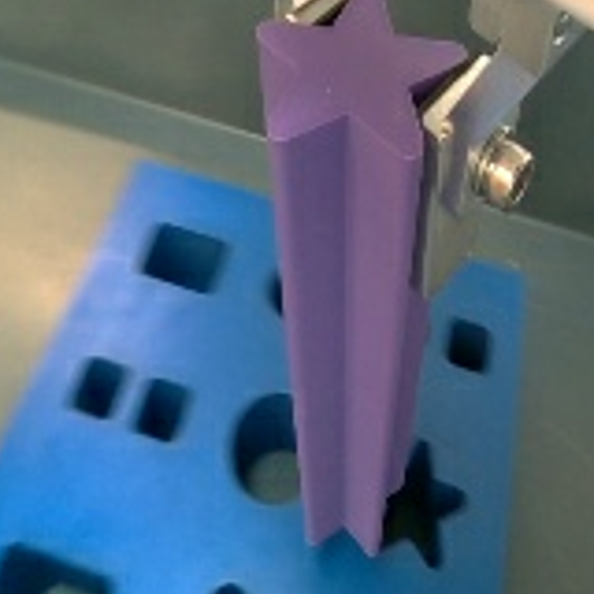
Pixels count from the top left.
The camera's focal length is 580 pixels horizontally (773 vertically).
The spot at 558,187 is at a depth of thirty-eight centimetres.
The camera depth at the spot at 514,350 is twenty-nine centimetres.
In the depth comparison of the spot at 284,202 and the spot at 261,328, the closer one is the spot at 284,202.
Seen from the camera, the spot at 64,488 lies at a depth of twenty-seven centimetres.
As the crow flies, the spot at 514,350 to the spot at 183,213 is nineteen centimetres.
Between the spot at 183,213 and the spot at 376,313, the one lying at greater depth is the spot at 183,213.
